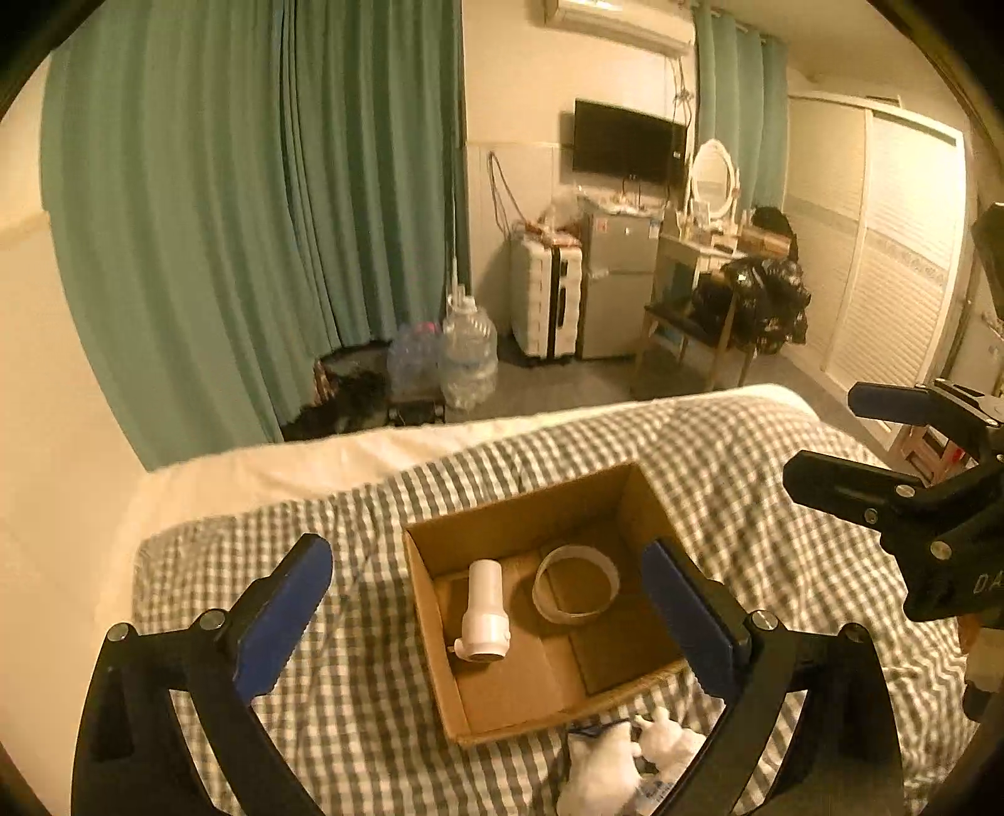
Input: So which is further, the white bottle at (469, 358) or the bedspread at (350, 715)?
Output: The white bottle is further.
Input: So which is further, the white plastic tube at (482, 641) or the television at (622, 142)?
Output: The television is further.
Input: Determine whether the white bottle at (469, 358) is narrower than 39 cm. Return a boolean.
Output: True
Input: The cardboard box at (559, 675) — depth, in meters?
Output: About 0.307 m.
